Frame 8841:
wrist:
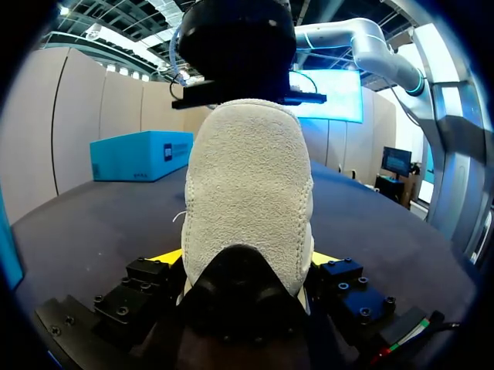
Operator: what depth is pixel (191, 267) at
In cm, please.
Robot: It's roughly 7.5 centimetres from the lens.
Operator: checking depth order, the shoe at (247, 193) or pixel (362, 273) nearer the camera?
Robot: Closer: the shoe at (247, 193)
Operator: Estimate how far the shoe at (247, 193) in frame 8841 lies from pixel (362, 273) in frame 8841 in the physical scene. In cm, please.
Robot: ~14.5 centimetres
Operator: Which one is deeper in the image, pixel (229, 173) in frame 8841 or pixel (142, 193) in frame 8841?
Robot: My answer is pixel (142, 193) in frame 8841.
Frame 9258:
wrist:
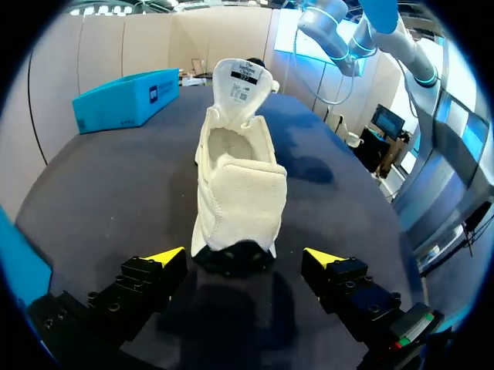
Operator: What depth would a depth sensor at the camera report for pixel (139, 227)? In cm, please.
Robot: Roughly 17.2 centimetres.
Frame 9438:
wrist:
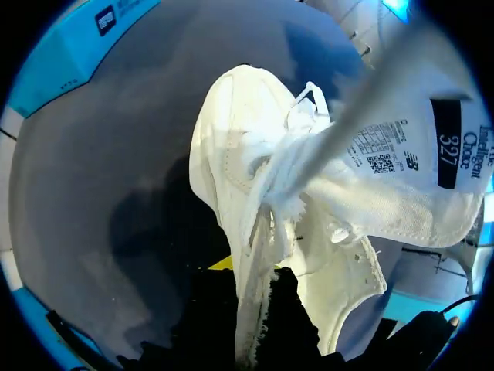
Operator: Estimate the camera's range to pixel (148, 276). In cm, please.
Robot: 12.6 centimetres.
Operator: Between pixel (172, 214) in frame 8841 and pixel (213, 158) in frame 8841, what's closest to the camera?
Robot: Pixel (213, 158) in frame 8841 is the nearer one.
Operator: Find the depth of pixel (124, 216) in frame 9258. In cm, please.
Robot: Roughly 17.6 centimetres.
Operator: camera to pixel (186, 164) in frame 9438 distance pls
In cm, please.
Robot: The depth is 14.8 centimetres.
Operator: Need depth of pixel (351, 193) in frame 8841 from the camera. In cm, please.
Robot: It's roughly 35.5 centimetres from the lens.
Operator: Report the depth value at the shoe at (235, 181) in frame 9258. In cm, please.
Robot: The camera is 8.9 centimetres from the shoe at (235, 181) in frame 9258.
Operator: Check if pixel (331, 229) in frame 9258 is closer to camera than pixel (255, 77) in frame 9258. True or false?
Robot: false
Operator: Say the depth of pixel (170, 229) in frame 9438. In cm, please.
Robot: I'd estimate 13.9 centimetres.
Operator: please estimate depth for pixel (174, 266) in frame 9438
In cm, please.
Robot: Depth: 13.5 centimetres.
